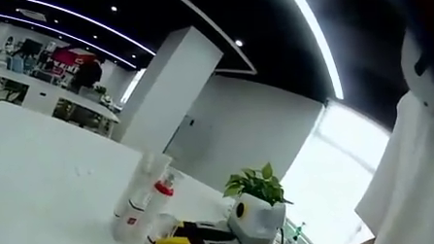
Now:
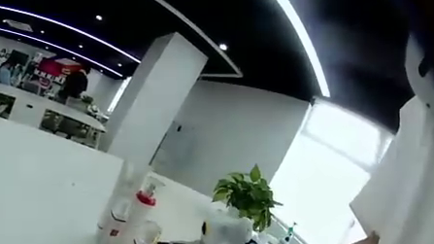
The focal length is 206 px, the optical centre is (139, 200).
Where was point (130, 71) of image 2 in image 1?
[144, 63]
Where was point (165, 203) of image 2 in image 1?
[180, 196]
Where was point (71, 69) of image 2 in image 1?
[84, 59]
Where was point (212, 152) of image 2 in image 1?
[224, 147]
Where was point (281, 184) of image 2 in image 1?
[292, 183]
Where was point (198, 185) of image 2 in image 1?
[209, 180]
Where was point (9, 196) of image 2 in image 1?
[24, 182]
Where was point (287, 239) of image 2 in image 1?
[296, 238]
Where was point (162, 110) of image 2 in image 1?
[176, 103]
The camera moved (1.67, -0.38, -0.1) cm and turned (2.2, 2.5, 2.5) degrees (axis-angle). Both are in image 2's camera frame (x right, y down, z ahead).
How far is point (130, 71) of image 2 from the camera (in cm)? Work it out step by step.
In image 1: (144, 63)
Lens distortion: too large to triangulate
Estimated depth ≈ 488.1 cm
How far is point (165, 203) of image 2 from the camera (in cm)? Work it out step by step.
In image 1: (180, 196)
Lens distortion: small
Without the rotation = (180, 196) rotated by (-2.2, -2.5, -2.5) degrees = (171, 202)
Parallax in x = 171 - 165 = 6 px, too small to triangulate
Estimated depth ≈ 89.2 cm
